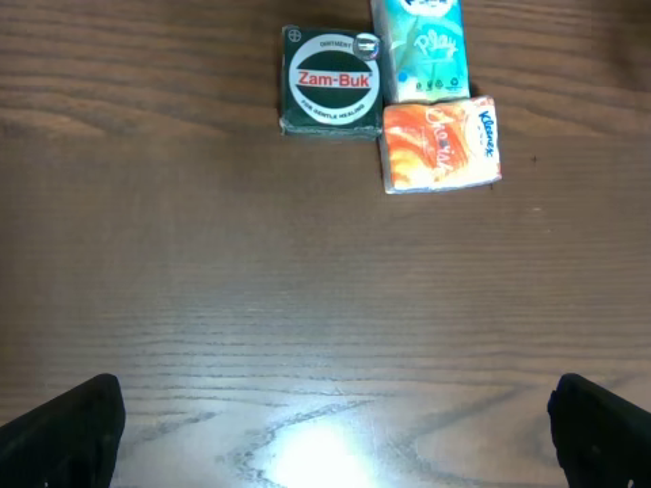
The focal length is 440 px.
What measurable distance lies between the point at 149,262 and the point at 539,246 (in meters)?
0.268

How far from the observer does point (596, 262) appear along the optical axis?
317 mm

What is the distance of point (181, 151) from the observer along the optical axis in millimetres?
286

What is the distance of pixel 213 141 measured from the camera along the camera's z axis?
0.287m

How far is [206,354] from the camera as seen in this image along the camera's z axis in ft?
0.953

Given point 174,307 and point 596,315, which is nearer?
point 174,307

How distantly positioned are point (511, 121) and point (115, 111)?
0.873 feet

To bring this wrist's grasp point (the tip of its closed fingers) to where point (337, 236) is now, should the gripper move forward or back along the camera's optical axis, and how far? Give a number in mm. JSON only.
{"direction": "forward", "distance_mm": 202}

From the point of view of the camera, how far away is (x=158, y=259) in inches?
11.26

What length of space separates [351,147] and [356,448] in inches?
8.12

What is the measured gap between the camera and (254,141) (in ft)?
0.952

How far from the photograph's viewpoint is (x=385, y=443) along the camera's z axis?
30.4 cm

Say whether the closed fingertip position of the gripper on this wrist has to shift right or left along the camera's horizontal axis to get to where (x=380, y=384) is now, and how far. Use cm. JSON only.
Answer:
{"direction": "right", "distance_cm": 3.7}

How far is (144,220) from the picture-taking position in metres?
0.284

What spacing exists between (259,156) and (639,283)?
0.959 feet

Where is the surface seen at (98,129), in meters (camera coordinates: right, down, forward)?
(-0.144, -0.072, 0.280)

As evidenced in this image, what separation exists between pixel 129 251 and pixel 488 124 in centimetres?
24.2

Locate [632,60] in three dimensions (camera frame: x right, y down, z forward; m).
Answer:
(0.226, -0.135, 0.316)

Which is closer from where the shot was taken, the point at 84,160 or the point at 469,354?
the point at 84,160

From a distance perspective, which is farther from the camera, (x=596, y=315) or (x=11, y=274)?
(x=596, y=315)

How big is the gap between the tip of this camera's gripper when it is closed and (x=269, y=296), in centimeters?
20.2

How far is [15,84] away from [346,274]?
240mm

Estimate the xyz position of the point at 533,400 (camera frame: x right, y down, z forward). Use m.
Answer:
(0.151, 0.114, 0.315)

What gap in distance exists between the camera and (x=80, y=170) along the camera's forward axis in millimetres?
280

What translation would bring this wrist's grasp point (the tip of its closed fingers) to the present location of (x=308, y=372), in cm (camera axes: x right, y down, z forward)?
(-1.2, 5.3, 20.2)
